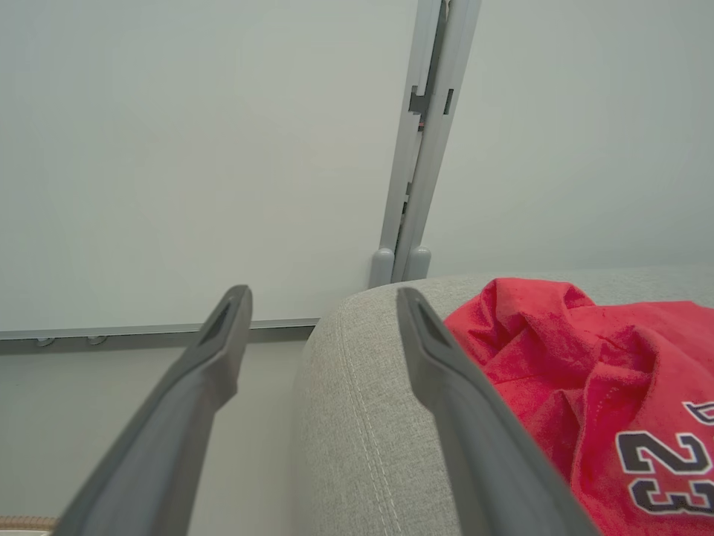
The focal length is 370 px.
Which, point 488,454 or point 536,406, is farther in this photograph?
point 536,406

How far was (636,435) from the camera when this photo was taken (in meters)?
0.161

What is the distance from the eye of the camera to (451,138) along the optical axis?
57.4 centimetres

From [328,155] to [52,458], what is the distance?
24.41 inches

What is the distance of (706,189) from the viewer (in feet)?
2.380

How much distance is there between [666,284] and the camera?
1.337 ft

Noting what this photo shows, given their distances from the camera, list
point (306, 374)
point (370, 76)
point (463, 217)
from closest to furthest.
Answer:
1. point (306, 374)
2. point (370, 76)
3. point (463, 217)

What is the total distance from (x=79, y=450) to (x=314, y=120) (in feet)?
2.010

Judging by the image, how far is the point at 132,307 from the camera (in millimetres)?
603

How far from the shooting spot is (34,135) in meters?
0.428

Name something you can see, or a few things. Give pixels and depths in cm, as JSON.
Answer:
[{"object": "garment", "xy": [616, 388], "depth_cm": 18.0}]

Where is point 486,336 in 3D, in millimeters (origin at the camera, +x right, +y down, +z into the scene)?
(88, 47, 264)

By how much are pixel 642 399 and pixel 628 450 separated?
2.4cm

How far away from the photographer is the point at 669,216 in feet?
2.442

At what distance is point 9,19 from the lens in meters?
0.356

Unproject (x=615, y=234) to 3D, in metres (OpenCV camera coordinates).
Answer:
(0.487, -0.063, 0.742)

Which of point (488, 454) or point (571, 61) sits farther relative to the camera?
point (571, 61)

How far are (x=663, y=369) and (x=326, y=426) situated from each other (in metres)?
0.212
